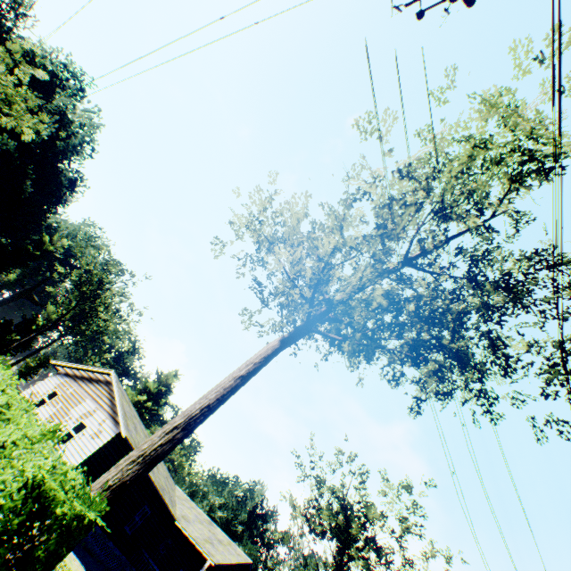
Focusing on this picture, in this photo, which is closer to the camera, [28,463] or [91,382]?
[28,463]

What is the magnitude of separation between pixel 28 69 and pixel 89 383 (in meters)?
35.4

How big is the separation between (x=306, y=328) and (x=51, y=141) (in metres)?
67.1

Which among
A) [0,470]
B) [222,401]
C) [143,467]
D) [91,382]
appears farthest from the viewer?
[91,382]

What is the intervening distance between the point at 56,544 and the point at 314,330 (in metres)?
9.66

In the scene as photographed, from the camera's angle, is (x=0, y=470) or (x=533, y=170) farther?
(x=533, y=170)

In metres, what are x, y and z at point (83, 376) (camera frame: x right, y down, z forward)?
(-15.91, 7.13, 22.48)

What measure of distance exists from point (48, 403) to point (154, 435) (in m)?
19.7

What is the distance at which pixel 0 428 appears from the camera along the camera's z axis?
169 inches

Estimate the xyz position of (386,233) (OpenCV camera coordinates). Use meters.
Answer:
(3.13, -1.61, 8.81)

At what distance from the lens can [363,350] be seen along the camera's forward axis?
15500 millimetres

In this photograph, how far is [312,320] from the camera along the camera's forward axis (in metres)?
10.8

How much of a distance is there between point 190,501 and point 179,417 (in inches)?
1050

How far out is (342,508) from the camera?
2969 cm

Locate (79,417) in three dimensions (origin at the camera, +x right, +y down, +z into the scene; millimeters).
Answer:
(-13630, 8722, 18922)

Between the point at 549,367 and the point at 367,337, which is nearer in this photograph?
the point at 549,367

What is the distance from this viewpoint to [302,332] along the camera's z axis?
1057 cm

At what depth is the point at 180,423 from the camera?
7273 millimetres

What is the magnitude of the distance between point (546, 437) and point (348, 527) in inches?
1113

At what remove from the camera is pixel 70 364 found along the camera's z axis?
23.1m

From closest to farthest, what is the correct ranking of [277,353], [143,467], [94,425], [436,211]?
1. [143,467]
2. [277,353]
3. [436,211]
4. [94,425]

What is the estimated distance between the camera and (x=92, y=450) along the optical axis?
54.7 feet

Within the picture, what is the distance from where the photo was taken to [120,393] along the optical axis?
2047 cm
